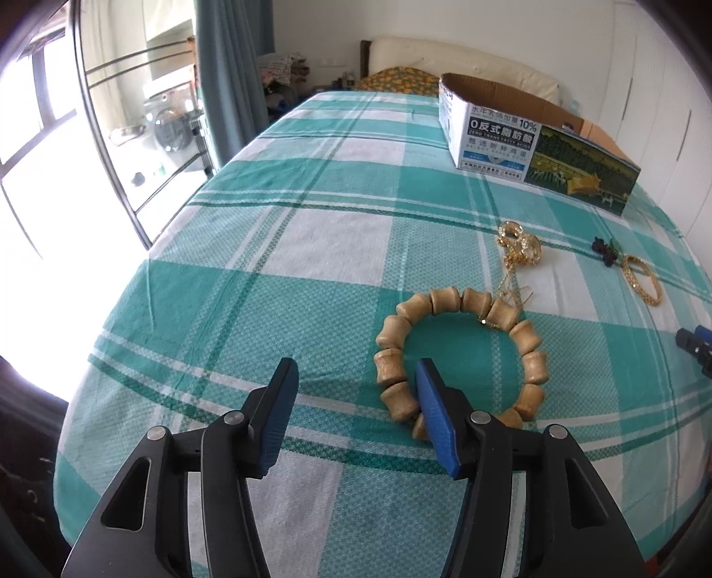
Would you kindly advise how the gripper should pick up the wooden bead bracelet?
Grip one of its beads gently and lift slowly so that the string isn't strained.

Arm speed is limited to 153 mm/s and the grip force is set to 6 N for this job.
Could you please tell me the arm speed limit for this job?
The arm speed limit is 153 mm/s.

How much distance separates the camera from the checked bedspread located at (x=267, y=267) in millimetres?
roughly 174 mm

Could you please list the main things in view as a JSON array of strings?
["wooden bead bracelet", "gold-coloured jewellery", "checked cloth", "open cardboard box", "blue-grey curtain", "gripper fingers"]

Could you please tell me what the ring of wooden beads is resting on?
A green and white checked cloth

